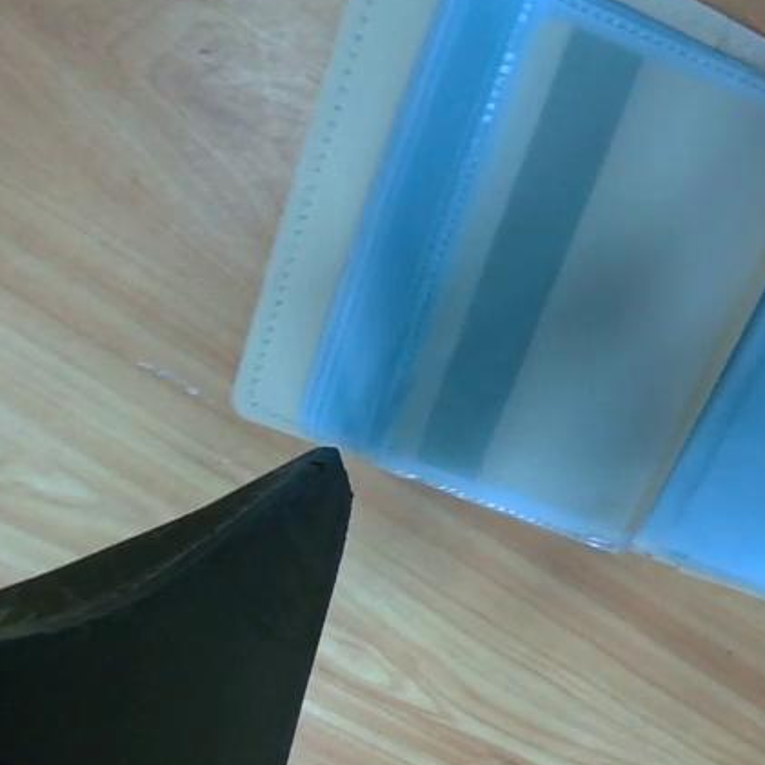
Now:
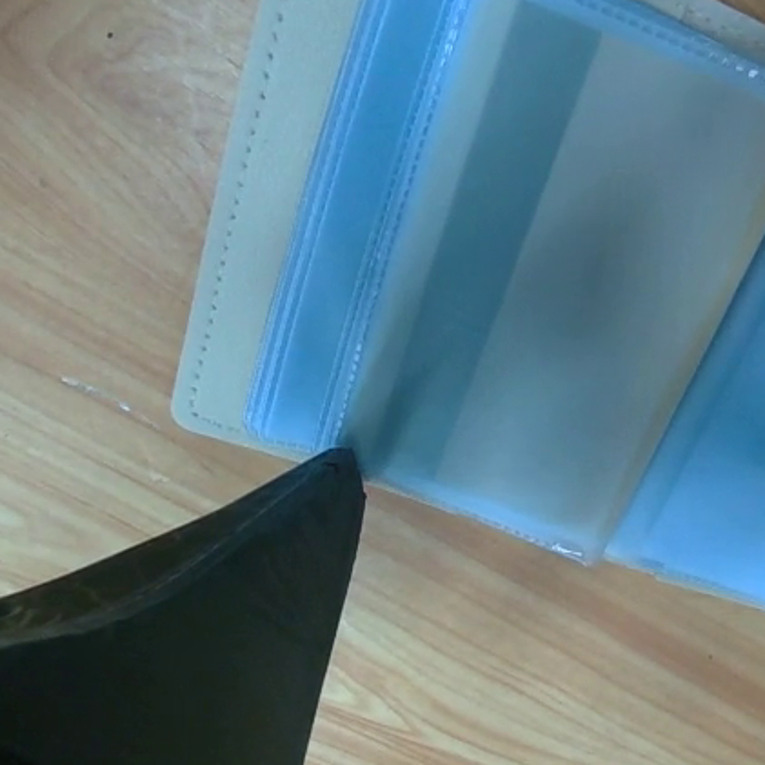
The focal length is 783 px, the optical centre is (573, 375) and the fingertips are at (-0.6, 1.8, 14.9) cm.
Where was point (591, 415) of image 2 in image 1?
[622, 416]
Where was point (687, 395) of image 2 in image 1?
[711, 400]
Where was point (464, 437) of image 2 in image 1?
[503, 433]
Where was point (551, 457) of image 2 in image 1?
[582, 455]
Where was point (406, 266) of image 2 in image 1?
[458, 268]
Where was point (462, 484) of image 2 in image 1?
[499, 478]
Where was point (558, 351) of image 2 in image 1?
[594, 356]
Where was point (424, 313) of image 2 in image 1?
[471, 316]
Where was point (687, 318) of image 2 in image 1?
[713, 328]
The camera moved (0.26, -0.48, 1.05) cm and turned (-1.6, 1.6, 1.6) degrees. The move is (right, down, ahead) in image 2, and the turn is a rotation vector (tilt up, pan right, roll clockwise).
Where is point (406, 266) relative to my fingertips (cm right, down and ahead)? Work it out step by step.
In image 1: (458, 268)
Lens distortion: small
Without the rotation = (458, 268) rotated by (1.6, -1.6, -1.6) degrees = (432, 249)
Parallax in x = 432 - 406 = 26 px
Pixels from centre = 432 - 573 = -141 px
Depth = (focal length · move right - pixels from centre · move ahead) / parallax = (783 · 0.26 - (-141) · 1.05) / 26 = (203.58 - (-148.05)) / 26 = 351.63 / 26 = 13.5 cm
Right of the camera = (x - centre x) · depth / focal length = (406 - 573) · 13.5 / 783 = -2.9 cm
Down from the camera = (y - centre y) · depth / focal length = (266 - 375) · 13.5 / 783 = -1.9 cm
From the fingertips = (right, down, depth) - fingertips = (-2.9, -1.9, 13.5) - (-0.6, 1.8, 14.9) = (-2.3, -3.7, -1.4) cm
Between the fingers? no
